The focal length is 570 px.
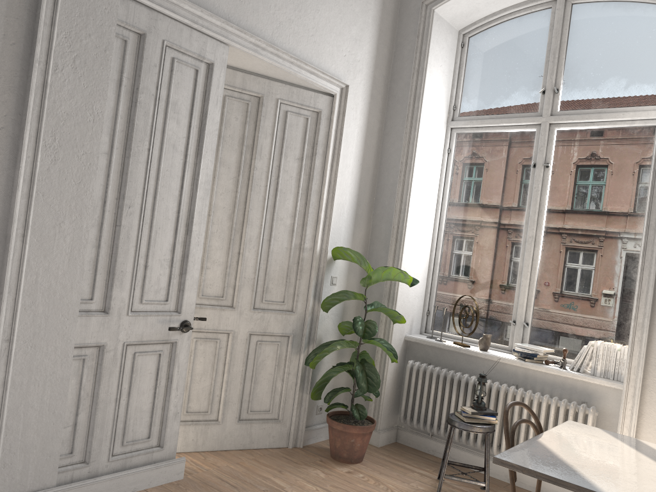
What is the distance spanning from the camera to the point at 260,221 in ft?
14.0

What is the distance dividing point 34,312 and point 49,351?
0.22 meters

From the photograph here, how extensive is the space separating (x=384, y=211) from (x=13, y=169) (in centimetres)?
301

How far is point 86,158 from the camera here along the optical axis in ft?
9.85

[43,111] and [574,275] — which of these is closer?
[43,111]

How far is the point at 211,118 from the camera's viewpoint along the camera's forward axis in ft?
11.9

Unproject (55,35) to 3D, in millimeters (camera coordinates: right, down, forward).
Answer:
(-1350, -1066, 2813)

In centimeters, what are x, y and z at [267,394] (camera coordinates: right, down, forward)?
(-47, 112, 441)

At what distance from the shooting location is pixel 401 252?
15.8 feet

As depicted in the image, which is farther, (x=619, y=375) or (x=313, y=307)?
(x=313, y=307)

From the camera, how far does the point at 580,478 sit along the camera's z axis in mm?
2343

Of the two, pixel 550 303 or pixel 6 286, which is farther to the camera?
pixel 550 303

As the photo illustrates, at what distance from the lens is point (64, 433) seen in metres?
3.10

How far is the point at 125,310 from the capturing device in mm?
3286

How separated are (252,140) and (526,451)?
281cm

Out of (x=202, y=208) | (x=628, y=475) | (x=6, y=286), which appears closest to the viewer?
(x=628, y=475)

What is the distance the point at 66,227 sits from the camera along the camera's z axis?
2.96m

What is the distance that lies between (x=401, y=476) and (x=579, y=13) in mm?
3886

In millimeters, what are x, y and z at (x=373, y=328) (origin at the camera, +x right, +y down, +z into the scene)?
(340, 575, 4217)

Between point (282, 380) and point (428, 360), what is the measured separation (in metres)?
1.29

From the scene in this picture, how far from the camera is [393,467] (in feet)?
14.3

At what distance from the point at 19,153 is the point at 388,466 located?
3.32 meters

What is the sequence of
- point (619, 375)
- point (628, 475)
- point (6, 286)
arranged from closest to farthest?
point (628, 475), point (6, 286), point (619, 375)
